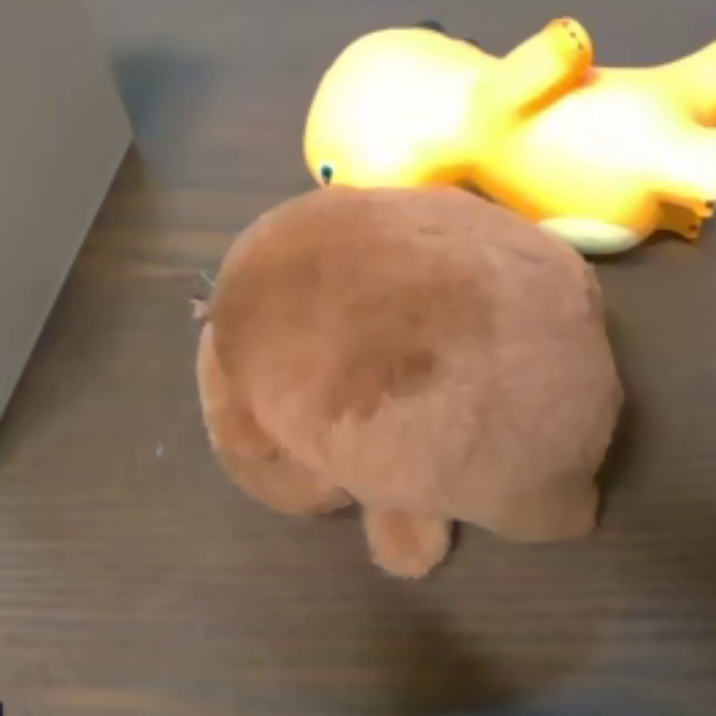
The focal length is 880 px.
**Give the depth of the brown plush at (406, 387) relative to the camera. Use inches.**
7.5 in.

**Quick check: width of the brown plush at (406, 387)? Use inches.**
3.9 in.

